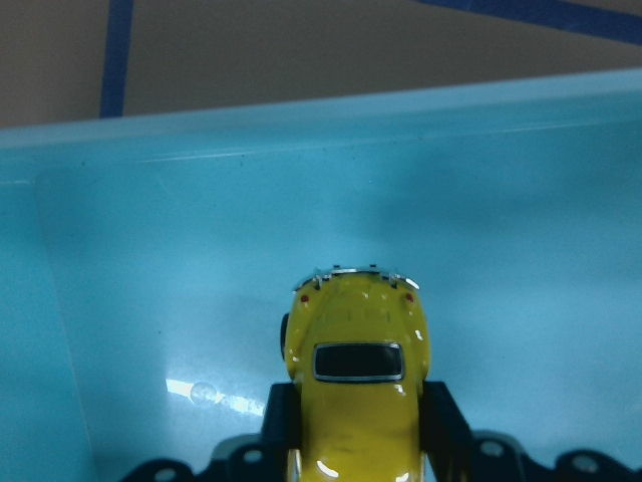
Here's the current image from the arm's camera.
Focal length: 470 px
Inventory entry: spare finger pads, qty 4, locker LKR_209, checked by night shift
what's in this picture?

A wrist camera view of a yellow toy car with silver trim between two dark gripper fingers, with a light blue container below and blue tape on the surface outside it.

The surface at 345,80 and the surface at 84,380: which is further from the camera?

The surface at 84,380 sits farther back.

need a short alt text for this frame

A yellow toy car between black gripper fingers over a blue bin.

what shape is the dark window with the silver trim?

a rounded rectangle

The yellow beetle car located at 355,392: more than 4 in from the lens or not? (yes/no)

Yes

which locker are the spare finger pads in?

The spare finger pads are in locker LKR_209.

